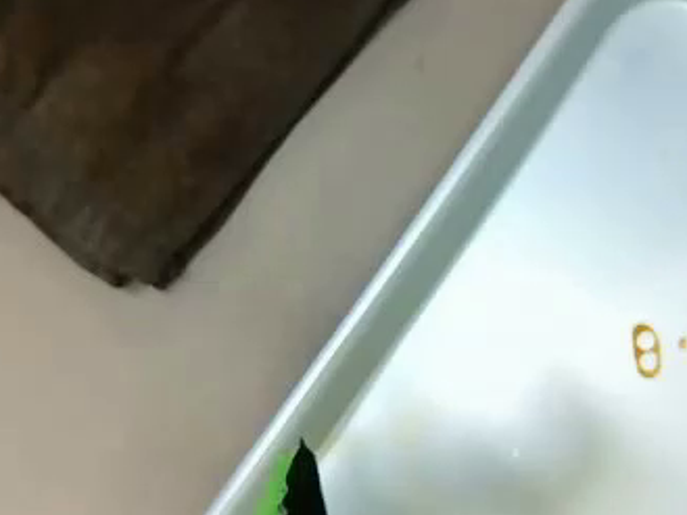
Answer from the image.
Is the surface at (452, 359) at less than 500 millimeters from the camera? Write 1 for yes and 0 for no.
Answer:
1
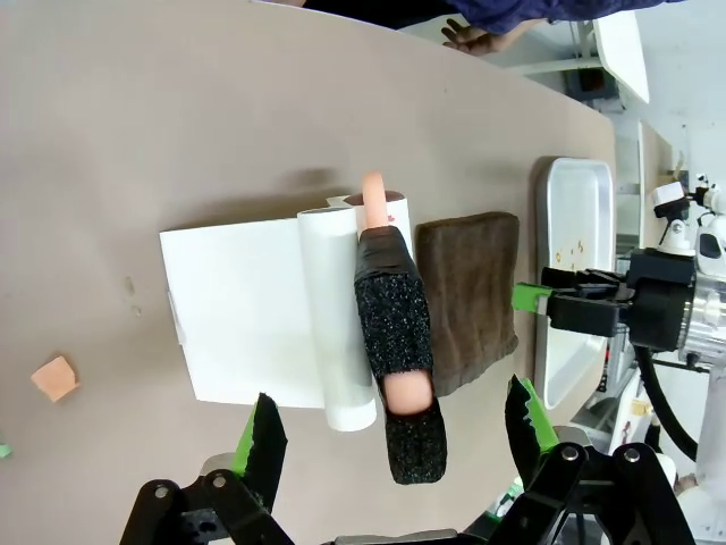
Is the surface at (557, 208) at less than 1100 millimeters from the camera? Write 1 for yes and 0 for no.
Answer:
1
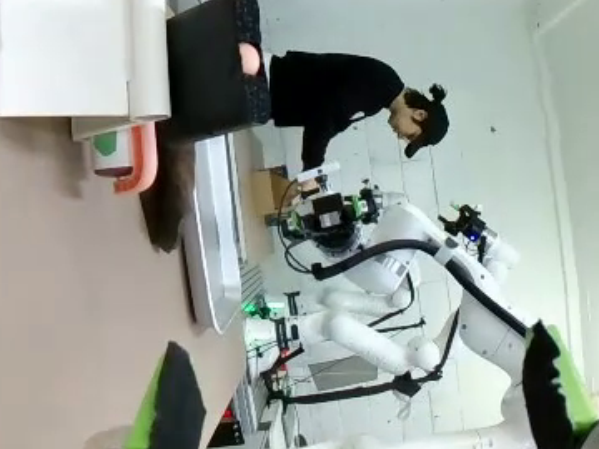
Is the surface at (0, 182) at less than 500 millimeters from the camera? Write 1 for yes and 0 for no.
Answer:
1
